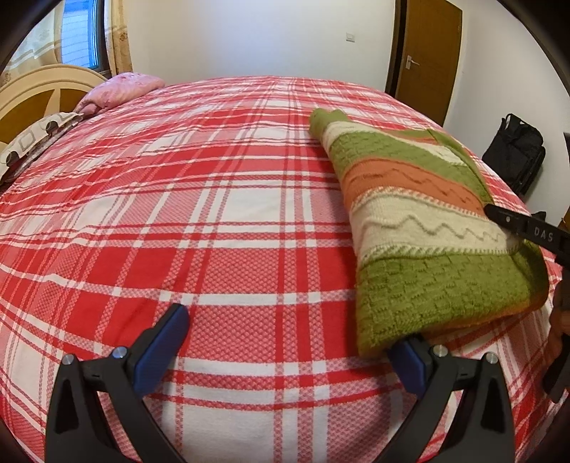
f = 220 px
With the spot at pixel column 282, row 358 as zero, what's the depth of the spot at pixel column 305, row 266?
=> Just about 0.039 metres.
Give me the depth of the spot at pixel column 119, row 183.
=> It's 0.199 metres away.
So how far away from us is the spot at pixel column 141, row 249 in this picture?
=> I'd say 0.136 metres.
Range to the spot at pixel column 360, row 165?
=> Roughly 0.138 metres from the viewpoint.
